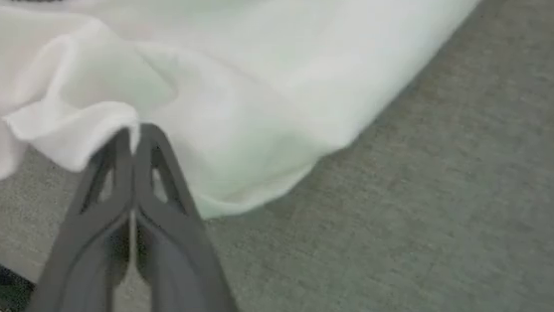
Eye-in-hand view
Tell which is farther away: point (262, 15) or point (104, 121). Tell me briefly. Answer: Between point (262, 15) and point (104, 121), the object deeper in the scene is point (262, 15).
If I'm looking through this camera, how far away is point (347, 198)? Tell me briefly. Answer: The depth of point (347, 198) is 5.4 in.
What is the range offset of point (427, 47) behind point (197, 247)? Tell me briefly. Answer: Taking point (197, 247) as the reference, point (427, 47) is farther away by 1.5 in.
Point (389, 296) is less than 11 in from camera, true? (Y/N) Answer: Y
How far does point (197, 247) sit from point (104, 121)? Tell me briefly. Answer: The actual distance between point (104, 121) and point (197, 247) is close to 1.3 in.
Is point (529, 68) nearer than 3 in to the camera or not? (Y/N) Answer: N
